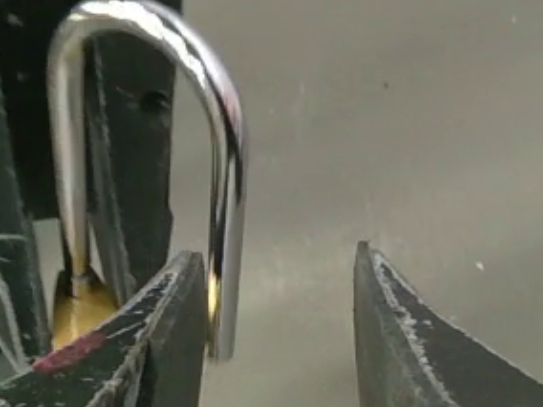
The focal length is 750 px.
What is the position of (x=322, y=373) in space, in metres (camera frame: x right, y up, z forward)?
(0.029, -0.094, 0.422)

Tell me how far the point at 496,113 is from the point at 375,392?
38.4cm

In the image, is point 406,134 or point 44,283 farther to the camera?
point 406,134

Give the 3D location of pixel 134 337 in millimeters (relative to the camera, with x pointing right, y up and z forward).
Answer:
(-18, -17, 100)

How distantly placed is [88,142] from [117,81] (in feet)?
0.06

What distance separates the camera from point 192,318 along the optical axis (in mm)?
126

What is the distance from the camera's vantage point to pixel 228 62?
1.858ft

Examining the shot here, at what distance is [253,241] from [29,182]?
1.003 ft

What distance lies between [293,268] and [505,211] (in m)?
0.13

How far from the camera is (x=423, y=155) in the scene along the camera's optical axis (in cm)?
46.9

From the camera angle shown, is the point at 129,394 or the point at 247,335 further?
the point at 247,335

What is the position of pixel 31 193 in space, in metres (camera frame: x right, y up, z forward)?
(-0.057, 0.002, 0.180)

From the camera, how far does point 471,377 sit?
87 millimetres

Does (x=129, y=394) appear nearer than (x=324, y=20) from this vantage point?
Yes

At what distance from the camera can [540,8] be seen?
19.46 inches

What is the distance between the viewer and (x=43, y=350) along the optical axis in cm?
17.4

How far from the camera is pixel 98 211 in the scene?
0.607ft

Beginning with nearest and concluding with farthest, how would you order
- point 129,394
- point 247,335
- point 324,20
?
point 129,394 < point 247,335 < point 324,20

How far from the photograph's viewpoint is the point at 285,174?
497 millimetres

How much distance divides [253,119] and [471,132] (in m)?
0.15

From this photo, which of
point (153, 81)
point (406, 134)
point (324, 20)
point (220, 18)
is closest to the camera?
point (153, 81)

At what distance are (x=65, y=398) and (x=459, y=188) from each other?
15.50 inches

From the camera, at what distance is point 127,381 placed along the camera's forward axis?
86mm
